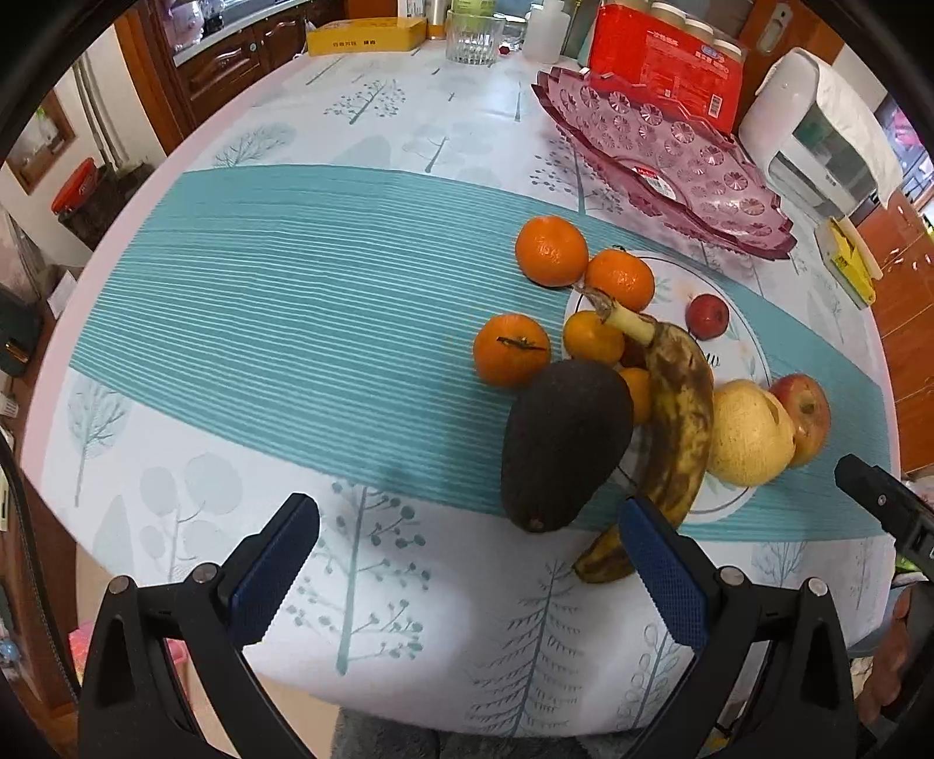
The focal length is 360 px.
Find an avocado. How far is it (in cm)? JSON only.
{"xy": [569, 425], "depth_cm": 14.1}
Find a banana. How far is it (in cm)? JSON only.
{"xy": [682, 378], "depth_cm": 14.7}
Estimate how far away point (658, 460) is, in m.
0.163
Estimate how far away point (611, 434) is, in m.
0.145
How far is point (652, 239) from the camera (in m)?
0.253
